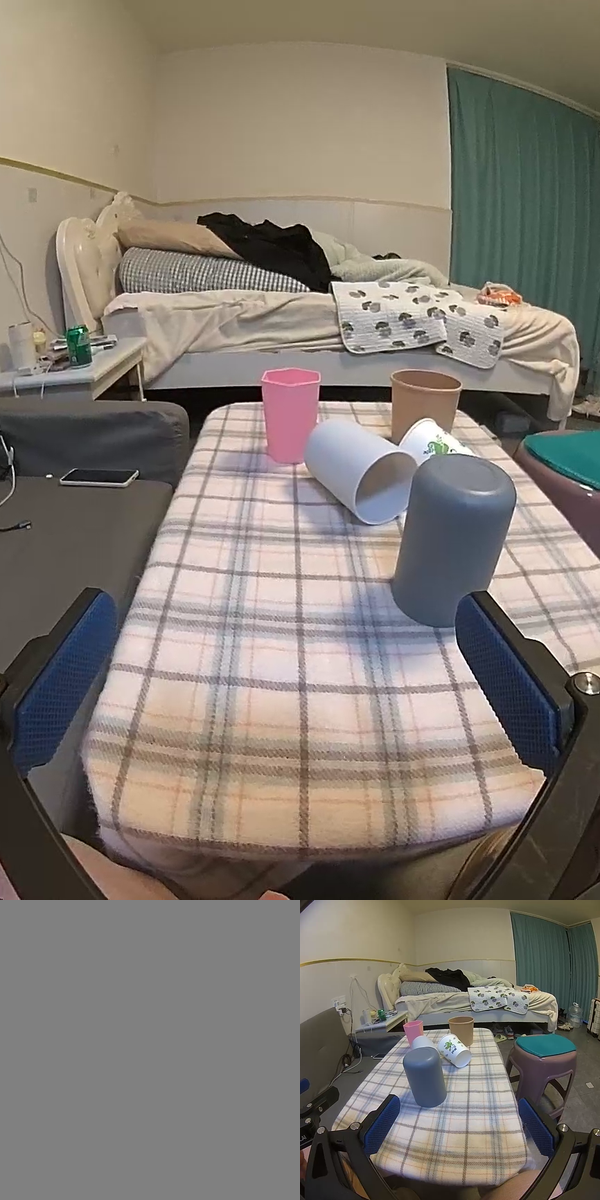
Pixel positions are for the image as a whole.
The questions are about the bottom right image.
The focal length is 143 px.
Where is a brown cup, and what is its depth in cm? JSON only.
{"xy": [461, 1030], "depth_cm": 44.8}
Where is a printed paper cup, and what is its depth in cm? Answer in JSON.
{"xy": [454, 1050], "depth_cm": 35.3}
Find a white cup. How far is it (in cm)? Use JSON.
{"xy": [423, 1042], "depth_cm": 36.5}
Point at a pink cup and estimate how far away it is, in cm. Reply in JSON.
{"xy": [412, 1032], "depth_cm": 44.4}
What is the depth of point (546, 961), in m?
2.23
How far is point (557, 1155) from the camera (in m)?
0.04
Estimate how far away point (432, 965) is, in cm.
248.1
